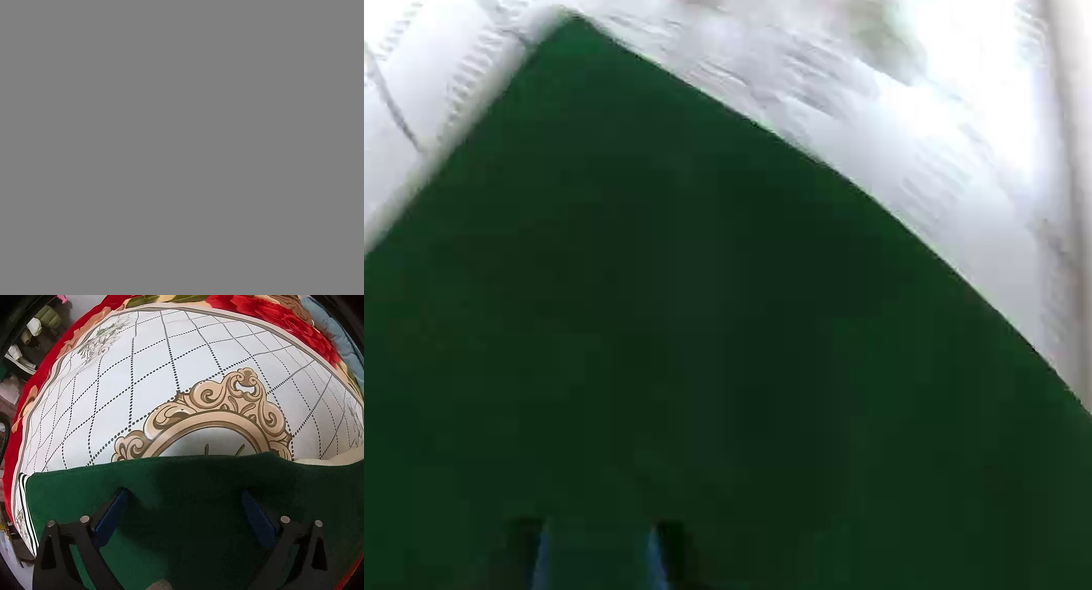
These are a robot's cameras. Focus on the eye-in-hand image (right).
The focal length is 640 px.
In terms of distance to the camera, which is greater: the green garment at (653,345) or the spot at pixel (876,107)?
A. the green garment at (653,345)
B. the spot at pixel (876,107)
B
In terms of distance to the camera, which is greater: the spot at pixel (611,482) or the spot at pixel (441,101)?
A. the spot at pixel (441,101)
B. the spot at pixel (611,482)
A
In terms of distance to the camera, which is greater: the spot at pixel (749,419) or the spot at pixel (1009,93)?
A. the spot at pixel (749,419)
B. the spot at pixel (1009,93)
B
